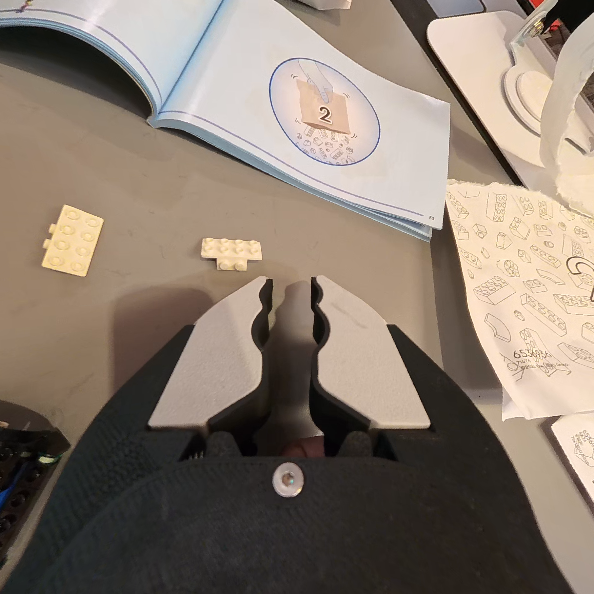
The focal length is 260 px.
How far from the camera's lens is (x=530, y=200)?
0.217 meters

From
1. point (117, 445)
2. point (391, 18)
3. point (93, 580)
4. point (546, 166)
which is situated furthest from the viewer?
point (391, 18)

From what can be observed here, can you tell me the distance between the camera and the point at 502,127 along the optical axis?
0.239m

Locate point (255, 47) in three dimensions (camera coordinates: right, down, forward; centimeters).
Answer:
(-2.7, -16.3, 17.2)

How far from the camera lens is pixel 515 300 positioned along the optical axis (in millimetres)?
170

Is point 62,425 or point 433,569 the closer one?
point 433,569

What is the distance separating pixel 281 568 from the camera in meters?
0.040

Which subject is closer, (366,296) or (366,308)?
(366,308)

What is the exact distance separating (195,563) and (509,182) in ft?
1.011

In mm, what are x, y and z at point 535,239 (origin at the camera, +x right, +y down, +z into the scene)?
(185, -44, 207)

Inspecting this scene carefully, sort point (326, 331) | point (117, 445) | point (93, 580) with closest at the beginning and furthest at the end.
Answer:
1. point (93, 580)
2. point (117, 445)
3. point (326, 331)

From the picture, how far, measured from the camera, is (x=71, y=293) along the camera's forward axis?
12.5 cm

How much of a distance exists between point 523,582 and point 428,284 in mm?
162

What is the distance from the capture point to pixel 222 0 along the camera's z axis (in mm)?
175

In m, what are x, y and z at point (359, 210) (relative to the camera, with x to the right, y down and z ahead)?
(0.043, -0.059, 0.181)

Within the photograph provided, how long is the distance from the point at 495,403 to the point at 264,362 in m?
0.174

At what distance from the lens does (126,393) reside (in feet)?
0.230

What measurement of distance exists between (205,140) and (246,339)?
0.131 meters

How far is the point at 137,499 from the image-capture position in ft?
0.154

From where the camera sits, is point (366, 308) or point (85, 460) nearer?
point (85, 460)

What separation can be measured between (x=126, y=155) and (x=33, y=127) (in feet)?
0.148

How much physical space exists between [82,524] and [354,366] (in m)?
0.067

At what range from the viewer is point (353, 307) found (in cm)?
10.4
